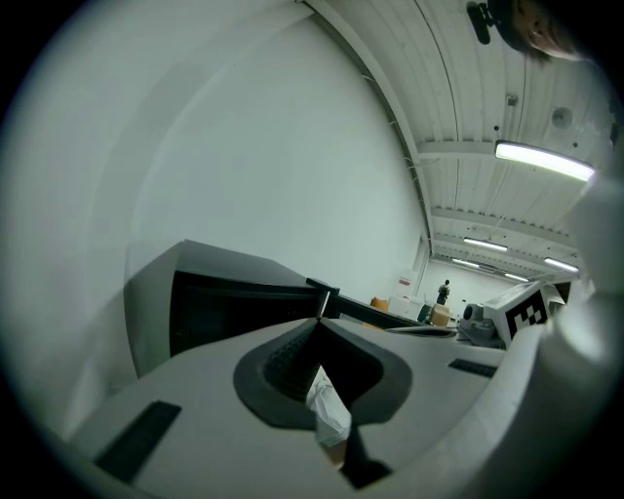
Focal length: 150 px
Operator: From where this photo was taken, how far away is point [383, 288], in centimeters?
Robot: 184.9
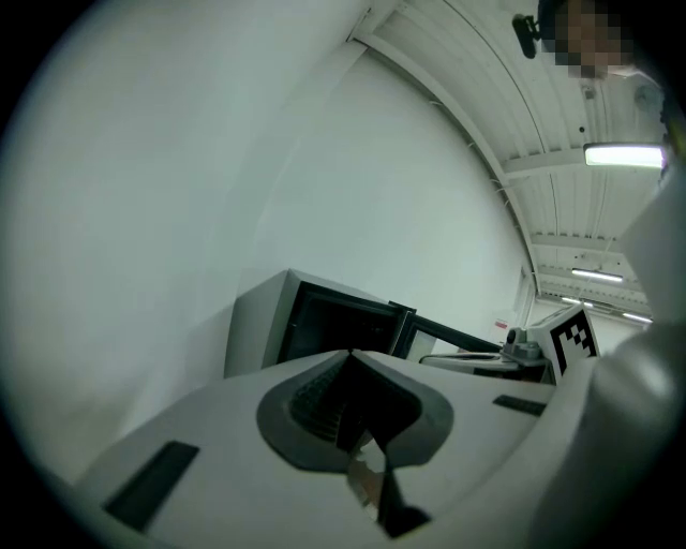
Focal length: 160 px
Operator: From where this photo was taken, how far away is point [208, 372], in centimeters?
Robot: 51.3
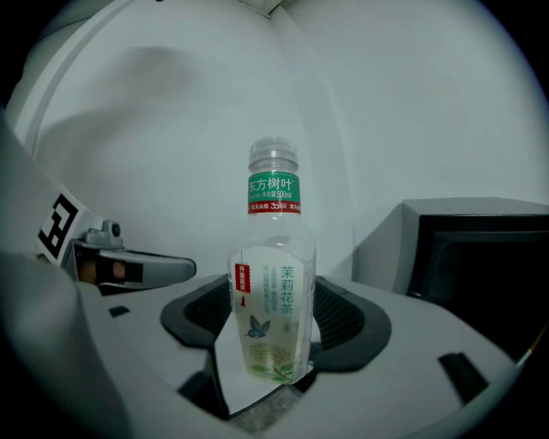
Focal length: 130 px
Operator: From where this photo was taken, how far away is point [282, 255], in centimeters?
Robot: 6.6
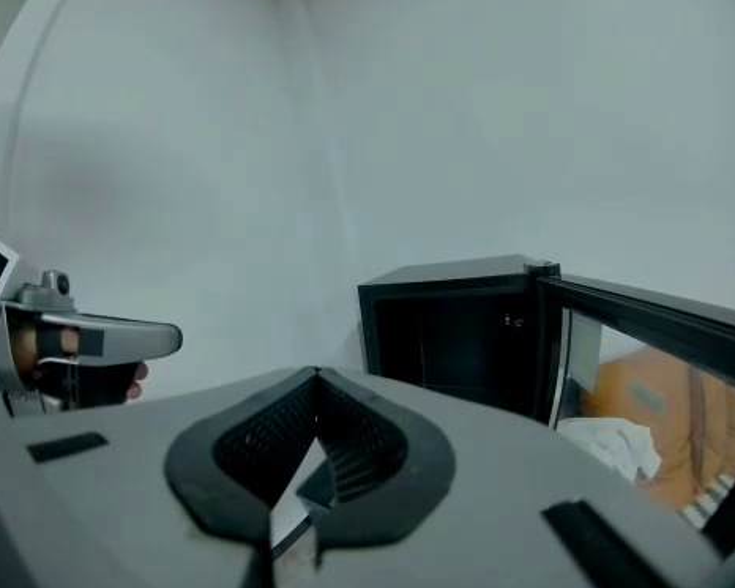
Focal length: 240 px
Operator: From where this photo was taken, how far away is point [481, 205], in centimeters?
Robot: 68.0
